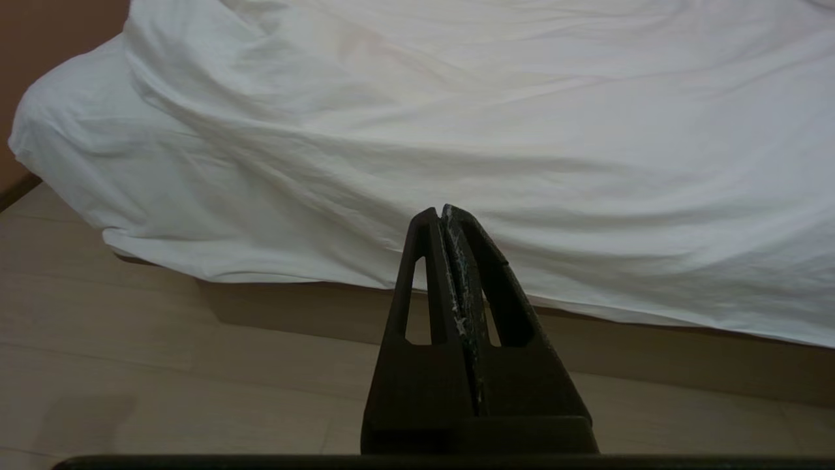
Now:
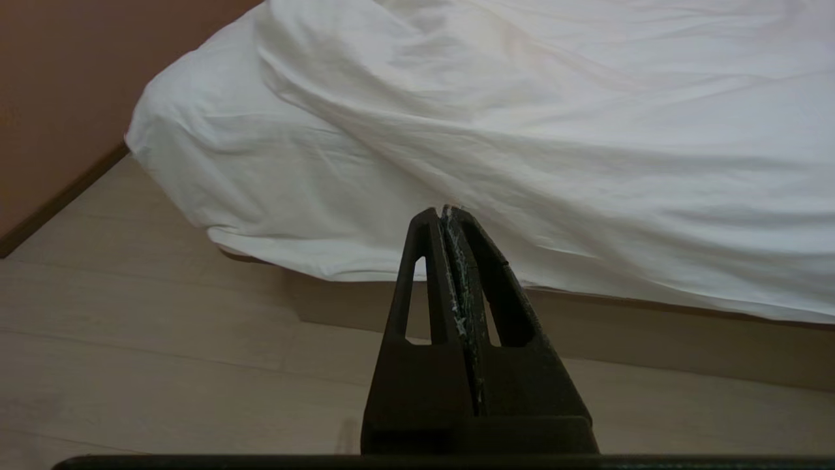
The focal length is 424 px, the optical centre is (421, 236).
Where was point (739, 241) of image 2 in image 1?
[560, 243]
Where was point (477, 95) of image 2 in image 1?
[306, 98]
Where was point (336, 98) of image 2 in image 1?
[186, 102]
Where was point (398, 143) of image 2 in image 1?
[242, 146]
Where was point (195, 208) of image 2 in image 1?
[87, 210]
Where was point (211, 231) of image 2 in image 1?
[105, 233]
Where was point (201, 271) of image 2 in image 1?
[131, 272]
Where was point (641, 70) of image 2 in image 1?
[499, 71]
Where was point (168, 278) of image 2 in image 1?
[98, 279]
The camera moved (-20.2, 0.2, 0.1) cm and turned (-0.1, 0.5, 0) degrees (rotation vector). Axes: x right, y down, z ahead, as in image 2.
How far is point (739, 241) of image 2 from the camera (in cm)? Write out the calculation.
Same point in image 1: (560, 243)
Lens distortion: small
With the camera's turn undone = (560, 243) rotated by (0.1, -0.5, 0) degrees = (556, 242)
Shift in x = 556 - 739 = -183 px
Pixels from centre = 556 - 421 = 135 px
Depth = (focal length * move right - pixels from centre * move ahead) / shift = (424 * (-20.2) - 135 * 0.1) / (-183) = (-8564.8 - 13.5) / (-183) = -8578.3 / (-183) = 46.9 cm
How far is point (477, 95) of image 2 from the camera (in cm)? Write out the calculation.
Same point in image 1: (306, 98)
Lens distortion: small
With the camera's turn undone = (306, 98) rotated by (0.1, -0.5, 0) degrees = (302, 97)
Shift in x = 302 - 477 = -175 px
Pixels from centre = 302 - 421 = -119 px
Depth = (focal length * move right - pixels from centre * move ahead) / shift = (424 * (-20.2) - (-119) * 0.1) / (-175) = (-8564.8 - (-11.9)) / (-175) = -8552.9 / (-175) = 48.9 cm
